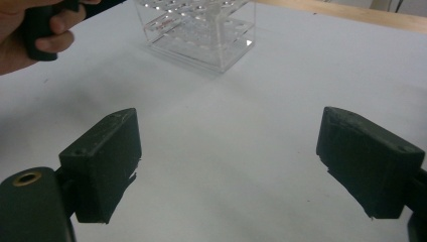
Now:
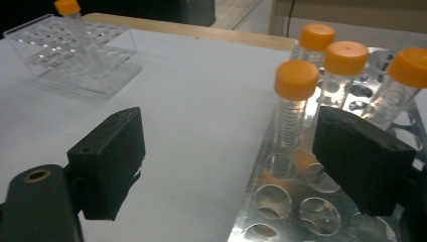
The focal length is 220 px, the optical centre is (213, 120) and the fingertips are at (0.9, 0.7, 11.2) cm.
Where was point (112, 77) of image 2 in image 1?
[226, 50]
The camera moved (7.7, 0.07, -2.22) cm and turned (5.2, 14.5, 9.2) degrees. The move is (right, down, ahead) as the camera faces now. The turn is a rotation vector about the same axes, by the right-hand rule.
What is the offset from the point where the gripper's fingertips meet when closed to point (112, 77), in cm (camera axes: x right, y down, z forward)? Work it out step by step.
Match in image 1: (226, 50)
Lens distortion: small
With the camera's turn undone = (226, 50) rotated by (-5.2, -14.5, -9.2) degrees = (160, 73)
Parallax in x = 160 - 112 = 48 px
Pixels from centre = 160 - 213 = -53 px
Depth = (focal length * move right - pixels from centre * move ahead) / parallax = (220 * 7.7 - (-53) * (-2.22)) / 48 = (1694 - 117.66) / 48 = 1576.34 / 48 = 32.8 cm
Right of the camera = (x - centre x) * depth / focal length = (112 - 213) * 32.8 / 220 = -15.1 cm
Down from the camera = (y - centre y) * depth / focal length = (77 - 120) * 32.8 / 220 = -6.4 cm
From the fingertips = (right, down, depth) - fingertips = (-15.1, -6.4, 32.8) - (0.9, 0.7, 11.2) = (-16.0, -7.1, 21.6) cm
Would the fingertips close on that exact spot? no
